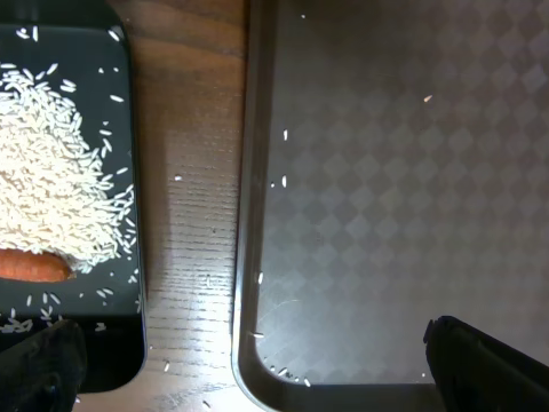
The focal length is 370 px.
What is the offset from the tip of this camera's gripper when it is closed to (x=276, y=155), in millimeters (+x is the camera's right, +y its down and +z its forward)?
(7, -61, 107)

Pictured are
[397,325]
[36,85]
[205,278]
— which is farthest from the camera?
[397,325]

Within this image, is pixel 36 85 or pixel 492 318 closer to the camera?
pixel 36 85

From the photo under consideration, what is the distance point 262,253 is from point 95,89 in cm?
12.4

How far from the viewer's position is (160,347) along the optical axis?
225 mm

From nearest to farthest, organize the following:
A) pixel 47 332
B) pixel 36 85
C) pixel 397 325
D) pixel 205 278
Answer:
pixel 47 332 → pixel 36 85 → pixel 205 278 → pixel 397 325

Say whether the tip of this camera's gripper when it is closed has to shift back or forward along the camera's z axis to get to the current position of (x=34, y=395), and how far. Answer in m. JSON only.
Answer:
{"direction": "back", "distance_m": 0.021}

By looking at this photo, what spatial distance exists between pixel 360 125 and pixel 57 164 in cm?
16.1

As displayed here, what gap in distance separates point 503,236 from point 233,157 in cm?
17.3

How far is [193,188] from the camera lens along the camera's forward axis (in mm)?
202

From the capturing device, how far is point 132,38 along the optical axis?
0.178 meters

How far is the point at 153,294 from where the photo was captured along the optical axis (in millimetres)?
216

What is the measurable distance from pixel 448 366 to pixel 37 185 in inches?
7.64

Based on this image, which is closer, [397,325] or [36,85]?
[36,85]

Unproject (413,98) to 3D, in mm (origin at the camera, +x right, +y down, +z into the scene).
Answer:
(75, -58, 205)

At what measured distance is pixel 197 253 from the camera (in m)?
0.213

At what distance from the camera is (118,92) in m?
0.182

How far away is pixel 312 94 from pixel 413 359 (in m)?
0.185

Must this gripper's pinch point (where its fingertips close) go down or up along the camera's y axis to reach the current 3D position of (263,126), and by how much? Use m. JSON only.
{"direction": "up", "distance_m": 0.076}

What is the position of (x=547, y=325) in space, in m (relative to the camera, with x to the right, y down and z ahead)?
(0.183, 0.081, 0.259)

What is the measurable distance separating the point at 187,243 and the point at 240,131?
2.76 inches

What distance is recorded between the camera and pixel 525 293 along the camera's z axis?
24.9 centimetres

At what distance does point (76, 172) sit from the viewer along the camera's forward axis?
186 mm

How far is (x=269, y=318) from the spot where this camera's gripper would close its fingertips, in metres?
0.137

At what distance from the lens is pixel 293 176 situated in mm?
206

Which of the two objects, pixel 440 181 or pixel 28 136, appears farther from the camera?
pixel 440 181

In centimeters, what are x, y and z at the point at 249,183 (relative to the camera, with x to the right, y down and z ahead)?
(-1.4, -1.2, 20.3)
